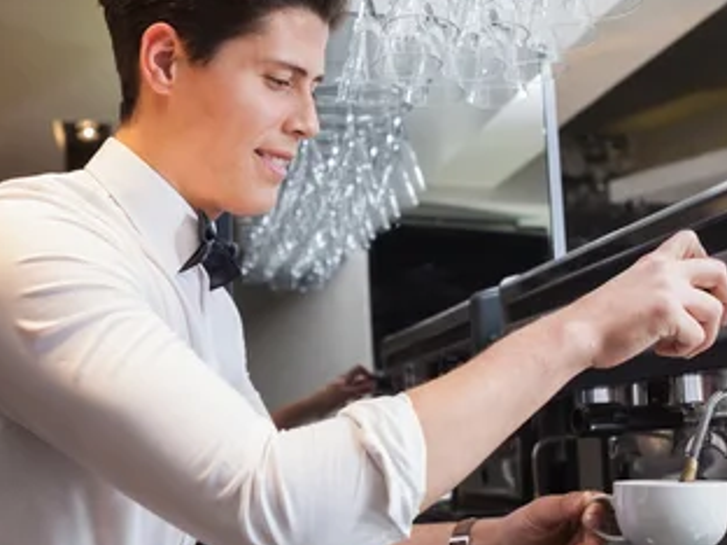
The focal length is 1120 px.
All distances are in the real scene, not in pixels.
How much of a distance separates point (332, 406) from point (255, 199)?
106 centimetres

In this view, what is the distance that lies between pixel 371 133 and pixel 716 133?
1.74 meters

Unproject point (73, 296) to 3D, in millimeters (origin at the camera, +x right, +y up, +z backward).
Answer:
(-188, -16, -742)

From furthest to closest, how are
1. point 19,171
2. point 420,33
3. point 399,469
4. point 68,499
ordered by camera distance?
point 19,171 > point 420,33 > point 68,499 > point 399,469

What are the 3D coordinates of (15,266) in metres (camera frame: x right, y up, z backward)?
(-0.23, 0.00, -0.76)

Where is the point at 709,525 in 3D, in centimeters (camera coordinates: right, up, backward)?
(26, -19, -82)

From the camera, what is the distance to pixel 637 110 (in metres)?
3.18

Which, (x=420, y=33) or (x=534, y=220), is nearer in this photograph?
(x=420, y=33)

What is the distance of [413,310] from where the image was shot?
2.21 m

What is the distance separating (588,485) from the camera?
1351 mm

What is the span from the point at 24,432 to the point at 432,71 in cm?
90

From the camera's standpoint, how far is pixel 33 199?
85cm

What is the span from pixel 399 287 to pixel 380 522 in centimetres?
151

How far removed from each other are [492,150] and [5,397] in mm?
1618

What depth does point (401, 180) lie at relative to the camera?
6.88ft

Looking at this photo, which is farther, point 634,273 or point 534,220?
point 534,220

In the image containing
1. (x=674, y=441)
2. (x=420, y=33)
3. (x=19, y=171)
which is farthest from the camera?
(x=19, y=171)

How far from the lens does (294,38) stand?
97cm

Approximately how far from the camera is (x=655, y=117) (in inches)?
128

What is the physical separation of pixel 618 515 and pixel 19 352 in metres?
0.45

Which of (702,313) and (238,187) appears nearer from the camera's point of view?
(702,313)

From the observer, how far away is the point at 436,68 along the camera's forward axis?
1580 mm

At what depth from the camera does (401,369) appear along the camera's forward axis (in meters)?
1.99
